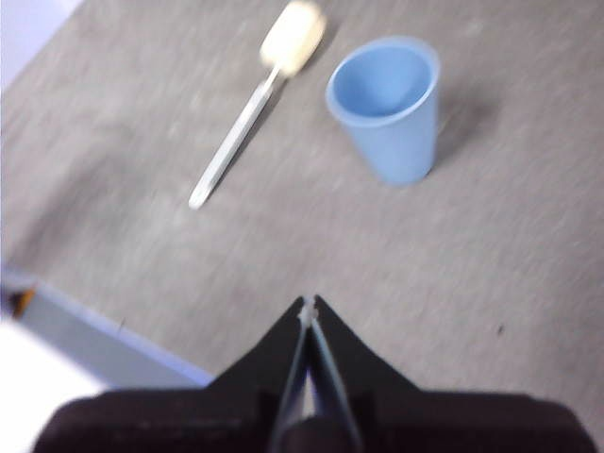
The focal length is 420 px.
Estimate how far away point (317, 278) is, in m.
0.38
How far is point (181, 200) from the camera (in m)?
0.48
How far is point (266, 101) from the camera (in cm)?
51.2
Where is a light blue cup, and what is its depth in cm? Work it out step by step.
Location: (380, 93)
Endpoints: (378, 175), (384, 39)
Apparent size = sqrt((384 - 378)^2 + (175 - 39)^2) = 136 px
True size: about 11.2 cm
Depth = focal length * true size / apparent size = 420 * 11.2 / 136 = 34.6 cm
